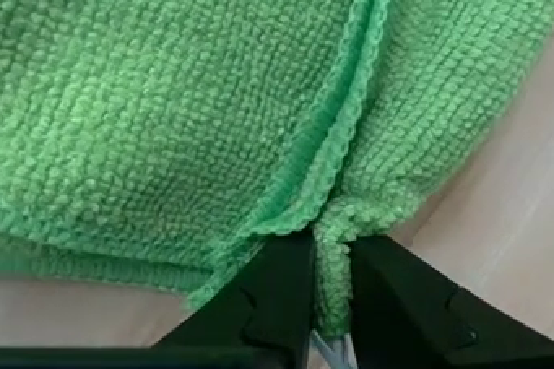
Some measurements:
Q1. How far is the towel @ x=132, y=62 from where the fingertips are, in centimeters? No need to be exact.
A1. 5 cm

